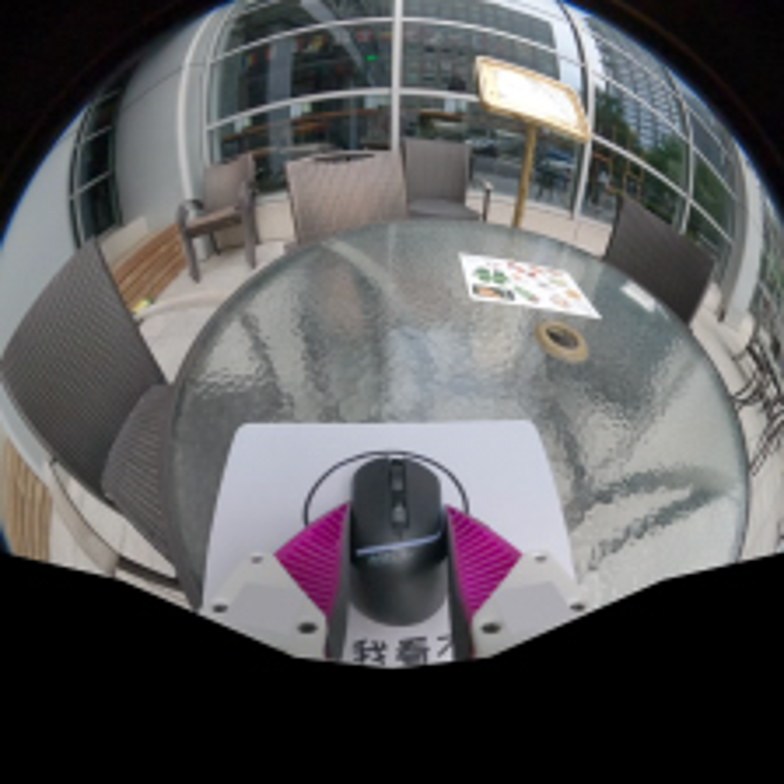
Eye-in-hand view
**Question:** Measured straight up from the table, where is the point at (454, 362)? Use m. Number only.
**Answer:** 0.000

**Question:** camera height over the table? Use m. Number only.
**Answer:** 0.215

